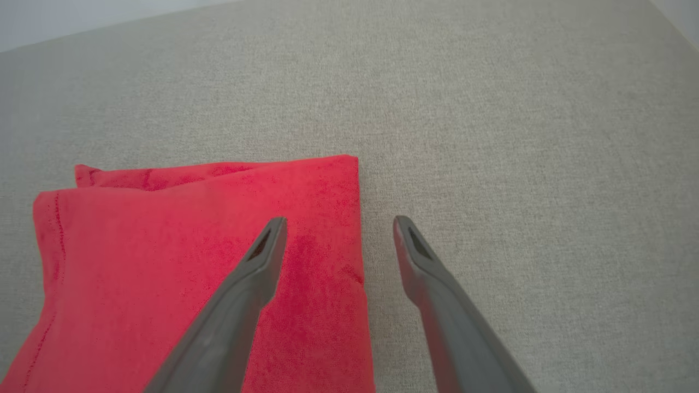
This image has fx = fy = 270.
Does pixel [433, 268] lie beyond 37 millimeters of the camera?
Yes.
Does pixel [638, 201] lie beyond 80 millimeters of the camera?
Yes.
Does pixel [244, 140] lie beyond 360 millimeters of the camera?
No.
Does pixel [112, 320] lie beyond 300 millimeters of the camera?
No.
